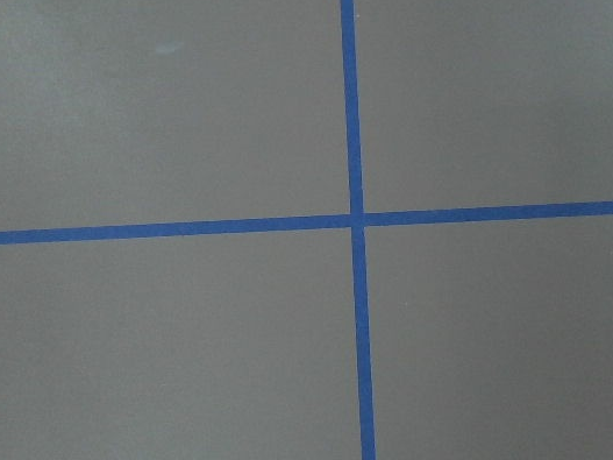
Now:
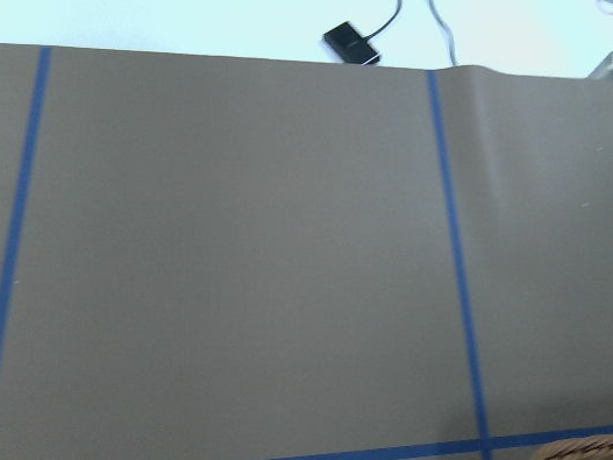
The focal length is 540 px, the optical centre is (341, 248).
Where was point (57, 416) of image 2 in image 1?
[422, 149]
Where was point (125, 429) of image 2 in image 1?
[489, 162]
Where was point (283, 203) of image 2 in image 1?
out of view
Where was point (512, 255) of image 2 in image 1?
out of view
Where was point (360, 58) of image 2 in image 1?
out of view
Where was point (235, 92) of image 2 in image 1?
out of view
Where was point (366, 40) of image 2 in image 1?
out of view
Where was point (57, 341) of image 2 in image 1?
[410, 75]
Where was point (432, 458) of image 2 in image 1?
out of view
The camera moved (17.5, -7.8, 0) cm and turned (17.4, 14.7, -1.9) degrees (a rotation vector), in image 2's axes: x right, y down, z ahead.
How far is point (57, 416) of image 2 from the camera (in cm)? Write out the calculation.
In image 1: (422, 149)
Lens distortion: small
Without the rotation = (422, 149) rotated by (-17.4, -14.7, 1.9) degrees = (282, 316)
Parallax in x = 282 - 57 = 225 px
Pixels from centre = 282 - 341 = -59 px
Depth = (focal length · move right - pixels from centre · move ahead) / parallax = (540 · 17.5 - (-59) · 0) / 225 = (9450 - 0) / 225 = 9450 / 225 = 42.0 cm
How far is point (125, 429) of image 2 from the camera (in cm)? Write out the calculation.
In image 1: (489, 162)
Lens distortion: small
Without the rotation = (489, 162) rotated by (-17.4, -14.7, 1.9) degrees = (346, 331)
Parallax in x = 346 - 125 = 221 px
Pixels from centre = 346 - 341 = 5 px
Depth = (focal length · move right - pixels from centre · move ahead) / parallax = (540 · 17.5 - 5 · 0) / 221 = (9450 - 0) / 221 = 9450 / 221 = 42.8 cm
